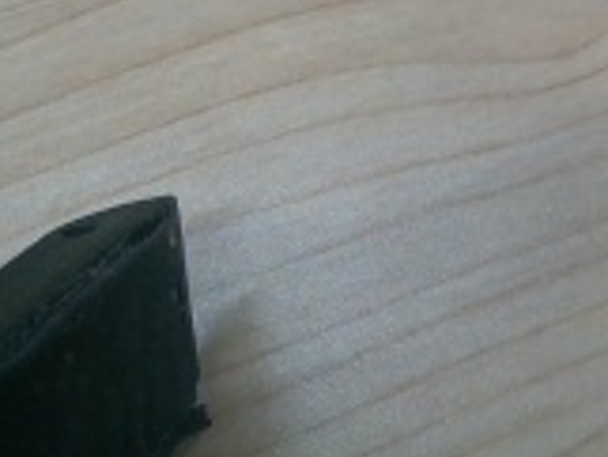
pixel (251, 28) observed depth: 4.8 inches.
depth reading for pixel (277, 239): 4.3 inches.
range to pixel (405, 43): 4.6 inches.
measured depth of pixel (88, 145): 4.7 inches.
pixel (383, 296) camera depth: 4.0 inches.
viewer distance to pixel (436, 149): 4.3 inches.
pixel (538, 432) camera depth: 3.6 inches.
